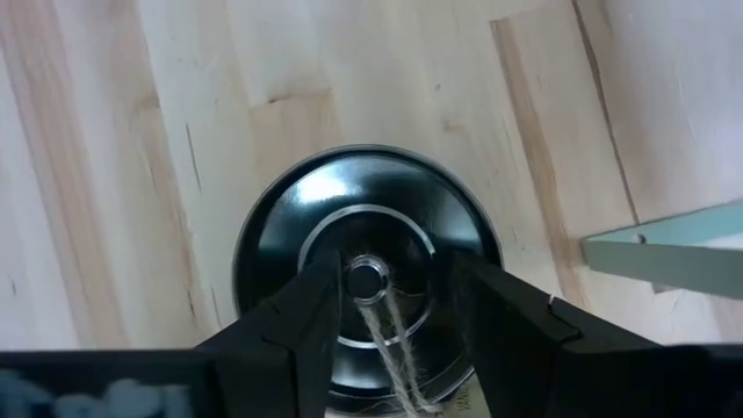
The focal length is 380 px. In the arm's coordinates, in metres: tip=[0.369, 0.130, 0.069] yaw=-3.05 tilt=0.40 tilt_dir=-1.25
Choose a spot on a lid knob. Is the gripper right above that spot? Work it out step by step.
Lid knob: pixel (366, 279)
Spot straight below the gripper: (405, 270)
Gap right in the picture ≈ -0.011 m
Gap up in the picture ≈ -0.002 m
Picture right, in the arm's axes = (cos(yaw), sin(yaw)) = (cos(-3.05), sin(-3.05)) = (-0.996, -0.091)
Picture up, in the arm's axes = (-sin(yaw), cos(yaw)) = (0.091, -0.996)
Move = gap right * picture right + gap up * picture up = -0.011 * (-0.996, -0.091) + (-0.002) * (0.091, -0.996) = (0.011, 0.003) m
Goal = tip + move = (0.369, 0.130) + (0.011, 0.003) = (0.380, 0.133) m
Length of the move = sqrt(0.011^2 + 0.003^2) = 0.011 m
Lined up (within 0.02 m)? 0.011 < 0.02, so yes
